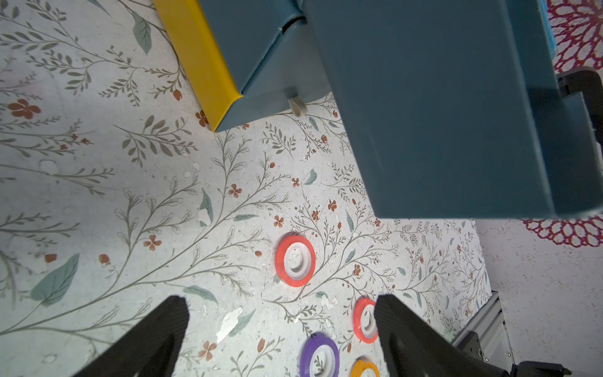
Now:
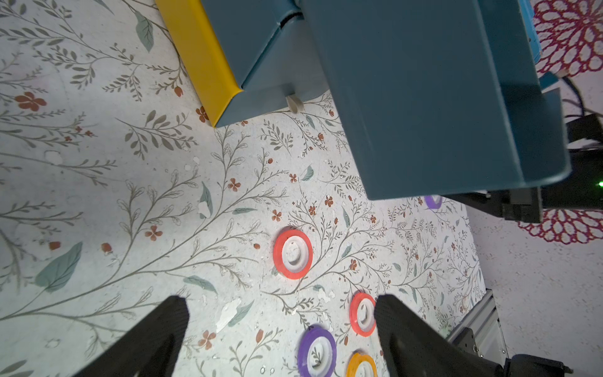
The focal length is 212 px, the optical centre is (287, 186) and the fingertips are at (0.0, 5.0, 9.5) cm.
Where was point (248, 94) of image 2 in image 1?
[249, 99]
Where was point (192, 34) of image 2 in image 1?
[191, 36]
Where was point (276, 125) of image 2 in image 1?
[278, 128]
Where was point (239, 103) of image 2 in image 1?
[239, 108]
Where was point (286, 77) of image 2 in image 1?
[289, 80]
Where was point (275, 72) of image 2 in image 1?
[277, 76]
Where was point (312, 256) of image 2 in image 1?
[315, 262]
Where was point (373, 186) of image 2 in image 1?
[381, 206]
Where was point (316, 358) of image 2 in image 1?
[319, 366]
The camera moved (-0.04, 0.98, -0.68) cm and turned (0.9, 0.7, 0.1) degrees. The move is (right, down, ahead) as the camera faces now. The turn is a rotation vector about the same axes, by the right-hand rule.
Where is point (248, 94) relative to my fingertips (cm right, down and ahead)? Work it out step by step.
Same point in image 1: (249, 99)
Lens distortion: small
Without the rotation = (249, 99) rotated by (-0.9, -0.7, -0.1) degrees = (246, 103)
Disparity in y = 103 − 94 = 9 px, too small to triangulate
Depth by eye ≈ 18.3 cm
Right of the camera ≈ -3.3 cm
Down from the camera ≈ -7.5 cm
Offset = (right, down, depth) − fingertips = (-3.3, -7.5, 18.3) − (0.0, 5.0, 9.5) = (-3.3, -12.5, 8.8) cm
Between the fingers? no
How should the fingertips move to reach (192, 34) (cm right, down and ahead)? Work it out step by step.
Same point in image 1: (191, 36)
Lens distortion: small
Without the rotation = (191, 36) rotated by (-0.9, -0.7, -0.1) degrees = (189, 40)
Disparity in y = 40 − 34 = 6 px, too small to triangulate
Depth by eye ≈ 18.3 cm
Right of the camera ≈ -8.1 cm
Down from the camera ≈ -12.4 cm
Offset = (right, down, depth) − fingertips = (-8.1, -12.4, 18.3) − (0.0, 5.0, 9.5) = (-8.1, -17.4, 8.8) cm
Between the fingers? no
